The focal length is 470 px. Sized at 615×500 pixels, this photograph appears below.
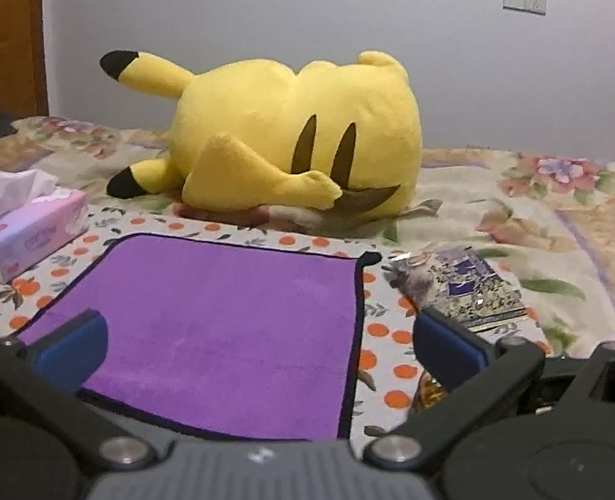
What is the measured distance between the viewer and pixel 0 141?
2.677 feet

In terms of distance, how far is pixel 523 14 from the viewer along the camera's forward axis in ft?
4.58

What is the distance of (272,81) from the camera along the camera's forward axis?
0.66 m

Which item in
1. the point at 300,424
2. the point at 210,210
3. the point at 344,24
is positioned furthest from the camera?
the point at 344,24

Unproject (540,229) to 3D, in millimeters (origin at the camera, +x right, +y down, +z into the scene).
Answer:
(380, -25, 687)

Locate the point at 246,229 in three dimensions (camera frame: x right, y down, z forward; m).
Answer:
(-0.079, -0.027, 0.601)

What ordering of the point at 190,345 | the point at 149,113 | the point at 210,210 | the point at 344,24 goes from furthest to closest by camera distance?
the point at 149,113
the point at 344,24
the point at 210,210
the point at 190,345

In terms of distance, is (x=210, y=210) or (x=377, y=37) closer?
(x=210, y=210)

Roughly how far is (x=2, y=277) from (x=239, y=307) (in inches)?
10.39

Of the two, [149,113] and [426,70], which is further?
[149,113]

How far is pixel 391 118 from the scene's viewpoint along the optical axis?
1.998 ft

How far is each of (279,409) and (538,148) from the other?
1.65 m

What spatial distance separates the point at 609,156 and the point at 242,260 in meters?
1.70

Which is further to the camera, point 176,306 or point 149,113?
point 149,113

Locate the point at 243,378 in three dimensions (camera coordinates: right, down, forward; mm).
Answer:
(-49, 102, 356)

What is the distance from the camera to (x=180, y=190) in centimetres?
75.5

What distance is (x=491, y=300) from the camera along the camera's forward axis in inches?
17.49

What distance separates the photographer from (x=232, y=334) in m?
0.40

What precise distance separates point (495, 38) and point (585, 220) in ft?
3.41

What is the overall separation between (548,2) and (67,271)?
172.7cm

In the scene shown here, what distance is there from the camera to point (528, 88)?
1514 mm

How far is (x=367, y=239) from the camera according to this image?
65.7 centimetres
